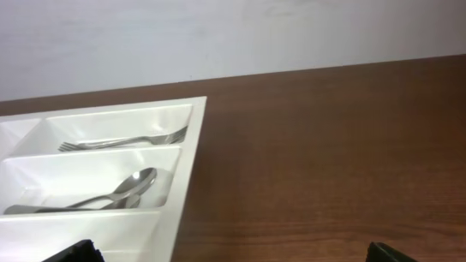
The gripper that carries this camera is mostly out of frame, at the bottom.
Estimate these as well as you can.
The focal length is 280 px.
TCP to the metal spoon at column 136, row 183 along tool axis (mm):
215
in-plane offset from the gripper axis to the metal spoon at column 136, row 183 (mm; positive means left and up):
[114, -100]
